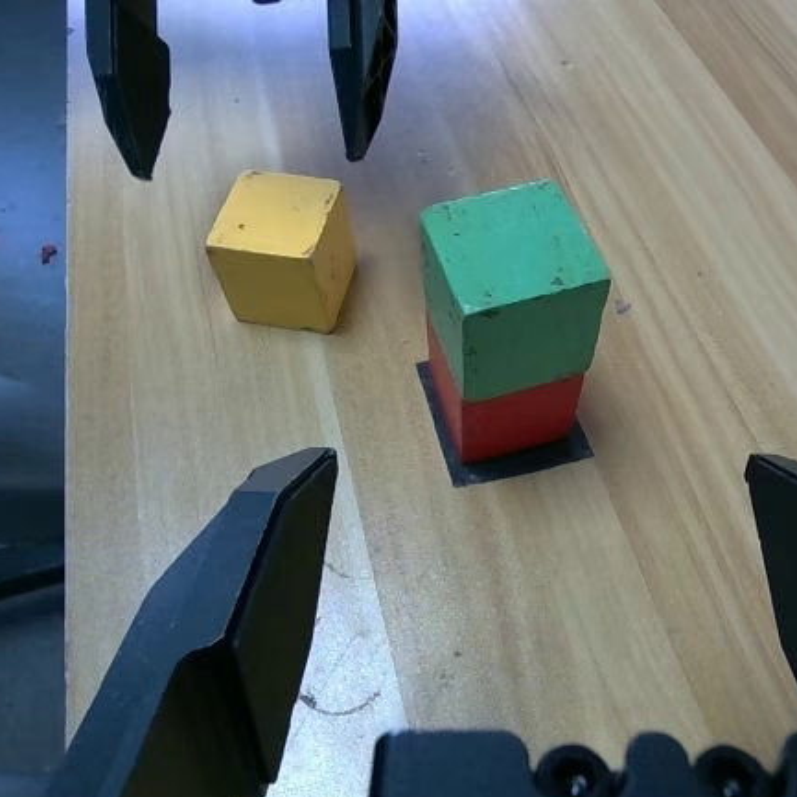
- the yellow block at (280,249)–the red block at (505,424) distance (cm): 9.6
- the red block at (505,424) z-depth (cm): 22.9
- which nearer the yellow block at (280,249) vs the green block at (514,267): green block
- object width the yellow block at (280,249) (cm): 5.5
